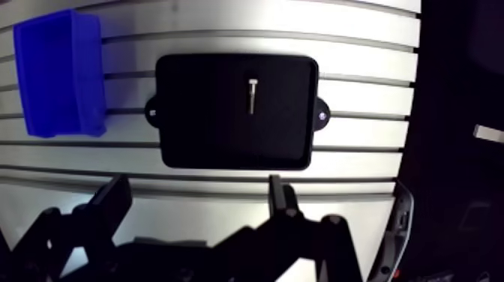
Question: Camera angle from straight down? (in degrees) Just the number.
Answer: 18

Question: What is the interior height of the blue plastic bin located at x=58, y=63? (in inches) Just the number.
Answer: 2.8

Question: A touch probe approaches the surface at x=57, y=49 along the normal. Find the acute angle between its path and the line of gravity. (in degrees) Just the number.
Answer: 6

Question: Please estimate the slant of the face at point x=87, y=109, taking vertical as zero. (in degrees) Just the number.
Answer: 4

